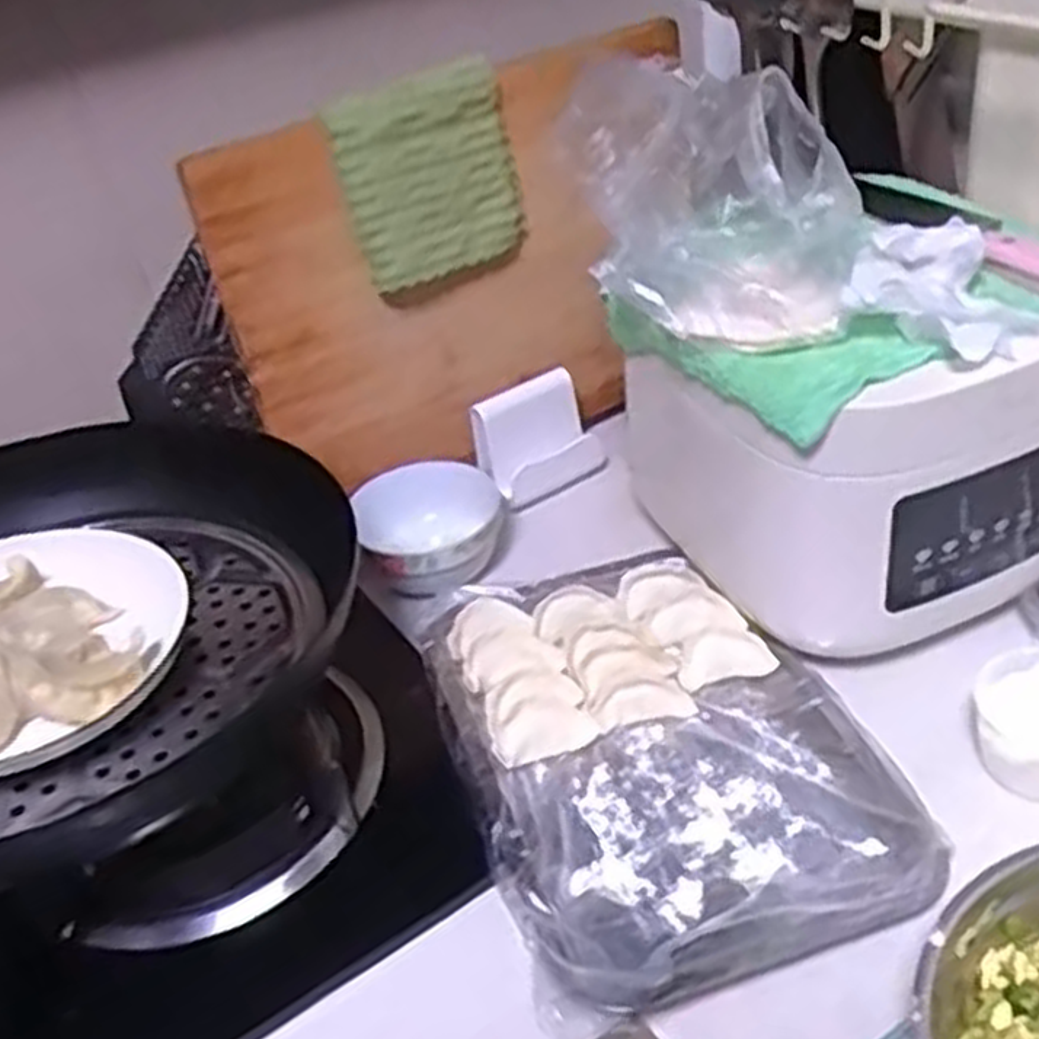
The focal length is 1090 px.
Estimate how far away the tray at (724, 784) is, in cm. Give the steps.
Edges: (612, 565), (761, 974)
True size ≈ 24.2 cm
Size in the image = sqrt((761 - 612)^2 + (974 - 565)^2) = 435 px
Depth = focal length * true size / size in the image = 1090 * 24.2 / 435 = 60.6 cm
